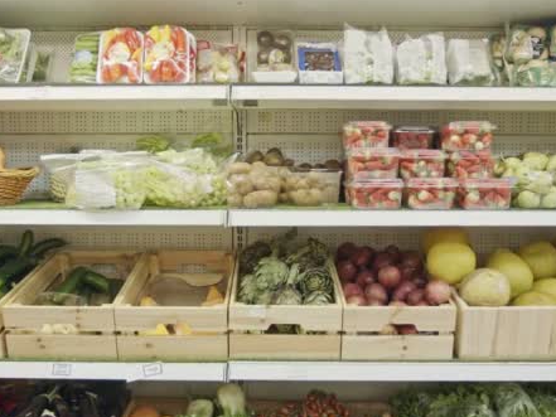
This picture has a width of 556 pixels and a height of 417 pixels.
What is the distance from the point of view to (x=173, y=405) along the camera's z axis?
2.23m

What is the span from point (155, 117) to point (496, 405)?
1.74 metres

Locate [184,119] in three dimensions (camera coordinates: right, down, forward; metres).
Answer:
(-0.39, -0.37, 2.16)

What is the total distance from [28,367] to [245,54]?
1.38 m

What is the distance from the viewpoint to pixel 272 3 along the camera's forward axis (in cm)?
187

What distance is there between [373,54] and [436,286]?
2.66 feet

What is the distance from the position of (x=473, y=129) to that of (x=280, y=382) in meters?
1.34

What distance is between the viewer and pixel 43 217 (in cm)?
171

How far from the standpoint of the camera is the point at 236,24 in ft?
6.99

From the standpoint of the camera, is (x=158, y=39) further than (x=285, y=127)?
No

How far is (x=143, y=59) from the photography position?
179 centimetres

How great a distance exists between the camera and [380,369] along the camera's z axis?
1.70m

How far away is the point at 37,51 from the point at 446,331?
1.90 meters

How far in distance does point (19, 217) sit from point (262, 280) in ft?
2.74

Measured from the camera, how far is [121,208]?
1.69m

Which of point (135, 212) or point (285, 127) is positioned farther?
point (285, 127)

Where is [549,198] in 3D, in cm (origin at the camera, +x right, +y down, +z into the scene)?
(89, -3, 171)

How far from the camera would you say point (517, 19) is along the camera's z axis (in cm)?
204

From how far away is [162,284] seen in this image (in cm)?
212

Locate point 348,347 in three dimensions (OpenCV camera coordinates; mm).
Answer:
(231, 455, 1705)
